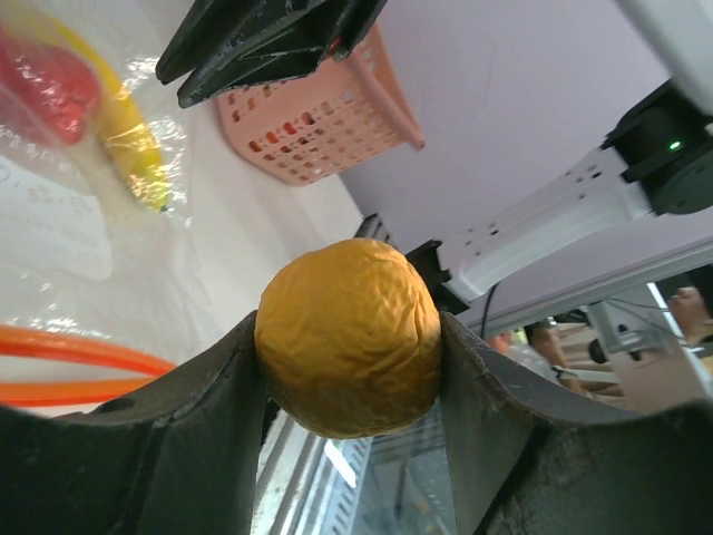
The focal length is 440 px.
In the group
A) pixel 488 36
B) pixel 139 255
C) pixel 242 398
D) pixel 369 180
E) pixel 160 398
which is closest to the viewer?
pixel 160 398

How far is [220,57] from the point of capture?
201 mm

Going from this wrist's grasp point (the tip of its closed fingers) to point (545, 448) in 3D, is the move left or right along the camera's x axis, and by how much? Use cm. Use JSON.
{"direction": "right", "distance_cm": 2.7}

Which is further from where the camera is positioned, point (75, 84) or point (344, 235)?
point (344, 235)

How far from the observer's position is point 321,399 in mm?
109

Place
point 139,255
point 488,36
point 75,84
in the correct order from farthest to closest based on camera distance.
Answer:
point 488,36 > point 139,255 > point 75,84

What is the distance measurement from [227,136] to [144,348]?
0.898 feet

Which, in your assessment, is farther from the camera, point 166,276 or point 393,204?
point 393,204

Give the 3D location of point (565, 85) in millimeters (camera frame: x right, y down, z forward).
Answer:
(316, -281, 660)

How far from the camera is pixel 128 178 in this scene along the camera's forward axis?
0.31 metres

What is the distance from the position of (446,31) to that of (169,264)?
56.5cm

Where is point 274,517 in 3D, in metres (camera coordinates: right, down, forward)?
(-0.063, 0.186, 0.320)

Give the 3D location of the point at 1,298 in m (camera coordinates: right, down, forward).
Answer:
(-0.137, 0.011, 0.164)

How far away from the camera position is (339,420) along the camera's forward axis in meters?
0.11

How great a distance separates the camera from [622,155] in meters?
0.37

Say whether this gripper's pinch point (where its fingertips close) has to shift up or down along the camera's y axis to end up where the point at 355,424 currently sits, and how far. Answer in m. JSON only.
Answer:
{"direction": "down", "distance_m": 0.022}

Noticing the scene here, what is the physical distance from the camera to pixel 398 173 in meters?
0.78

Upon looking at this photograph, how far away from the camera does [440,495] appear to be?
582 mm

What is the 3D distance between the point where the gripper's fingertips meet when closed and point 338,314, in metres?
0.04

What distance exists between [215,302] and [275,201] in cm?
19.0

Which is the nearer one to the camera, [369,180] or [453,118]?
[453,118]

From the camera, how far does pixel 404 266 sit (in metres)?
0.12

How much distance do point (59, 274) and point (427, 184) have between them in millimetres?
657

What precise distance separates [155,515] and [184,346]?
26.6 centimetres

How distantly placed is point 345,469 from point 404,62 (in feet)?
1.96

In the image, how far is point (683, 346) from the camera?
900 mm

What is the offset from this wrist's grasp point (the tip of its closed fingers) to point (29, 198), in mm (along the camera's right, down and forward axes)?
(-143, -49, 39)
